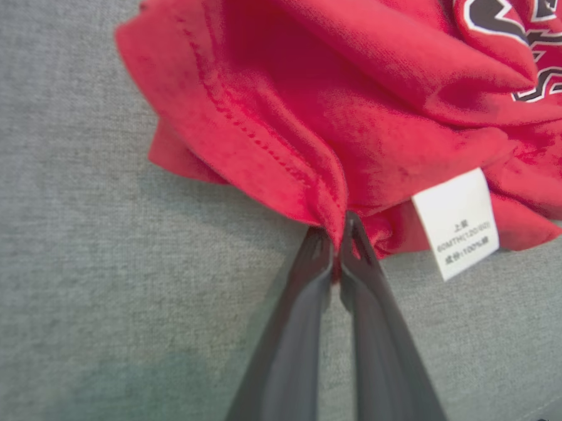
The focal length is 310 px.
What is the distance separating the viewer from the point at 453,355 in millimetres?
119

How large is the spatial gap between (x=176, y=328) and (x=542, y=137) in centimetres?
19.0

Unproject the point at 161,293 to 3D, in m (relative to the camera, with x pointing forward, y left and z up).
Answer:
(0.093, 0.034, -0.024)

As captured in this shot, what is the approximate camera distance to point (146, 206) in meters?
0.097

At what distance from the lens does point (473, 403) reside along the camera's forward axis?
0.394 ft

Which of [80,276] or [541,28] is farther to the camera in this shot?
[541,28]

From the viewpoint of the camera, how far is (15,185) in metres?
0.089

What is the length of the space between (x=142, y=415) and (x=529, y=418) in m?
0.169

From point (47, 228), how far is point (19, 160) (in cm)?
2.1

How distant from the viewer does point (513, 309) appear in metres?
0.133

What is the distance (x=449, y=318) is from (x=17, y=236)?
0.485 feet

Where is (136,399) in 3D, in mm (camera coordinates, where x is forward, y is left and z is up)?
(87, 39, -51)

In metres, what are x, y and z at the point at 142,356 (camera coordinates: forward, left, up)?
(0.089, 0.037, -0.040)

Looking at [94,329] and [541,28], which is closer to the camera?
[94,329]

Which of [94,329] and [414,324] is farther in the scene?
[414,324]

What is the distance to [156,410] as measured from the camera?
0.088 metres

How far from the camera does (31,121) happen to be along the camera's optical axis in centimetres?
9.4

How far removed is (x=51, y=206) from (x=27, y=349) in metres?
0.037

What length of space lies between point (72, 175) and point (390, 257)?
10.8 cm

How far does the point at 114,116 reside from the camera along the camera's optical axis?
0.101 metres

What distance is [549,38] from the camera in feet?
0.489
